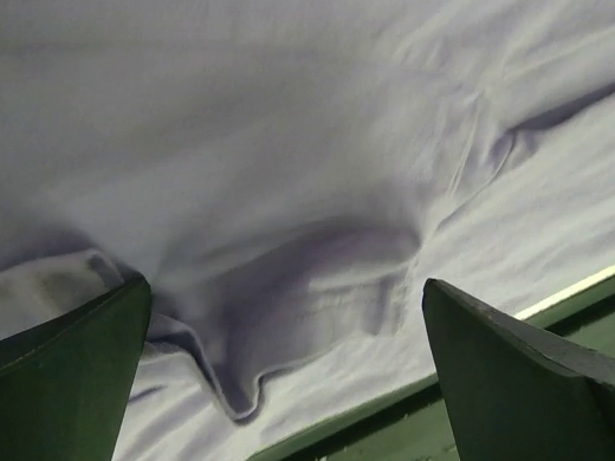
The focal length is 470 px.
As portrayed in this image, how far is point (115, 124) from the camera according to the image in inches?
4.33

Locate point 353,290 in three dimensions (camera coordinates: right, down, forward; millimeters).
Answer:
(16, 21, 164)

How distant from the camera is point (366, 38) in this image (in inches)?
4.82

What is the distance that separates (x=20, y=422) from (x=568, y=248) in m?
0.23

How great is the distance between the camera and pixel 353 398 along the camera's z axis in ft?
0.71

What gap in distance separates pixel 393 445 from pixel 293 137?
231 mm

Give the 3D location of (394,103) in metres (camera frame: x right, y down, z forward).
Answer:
(0.025, -0.037, 0.136)

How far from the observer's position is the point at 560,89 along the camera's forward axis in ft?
0.52

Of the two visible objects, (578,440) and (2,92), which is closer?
(578,440)

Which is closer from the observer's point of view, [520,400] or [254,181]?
[520,400]

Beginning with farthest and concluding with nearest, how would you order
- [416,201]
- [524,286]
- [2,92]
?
[524,286], [416,201], [2,92]

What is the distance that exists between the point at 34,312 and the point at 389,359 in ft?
0.47

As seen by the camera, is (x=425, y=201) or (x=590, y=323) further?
(x=590, y=323)

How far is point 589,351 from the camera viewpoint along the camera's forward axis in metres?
0.09

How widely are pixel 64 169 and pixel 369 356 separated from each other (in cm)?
14.1

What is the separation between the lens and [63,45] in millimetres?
98

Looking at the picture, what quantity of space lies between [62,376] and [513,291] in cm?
20.4

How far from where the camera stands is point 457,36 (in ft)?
0.44

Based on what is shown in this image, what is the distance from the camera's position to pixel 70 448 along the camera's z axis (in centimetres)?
9.4

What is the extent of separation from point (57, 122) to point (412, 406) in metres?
0.24

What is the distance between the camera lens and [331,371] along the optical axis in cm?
19.5

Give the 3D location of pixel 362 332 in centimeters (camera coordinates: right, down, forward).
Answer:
(2.0, 3.7, 17.0)

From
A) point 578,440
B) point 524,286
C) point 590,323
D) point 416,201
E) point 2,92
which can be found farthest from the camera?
point 590,323
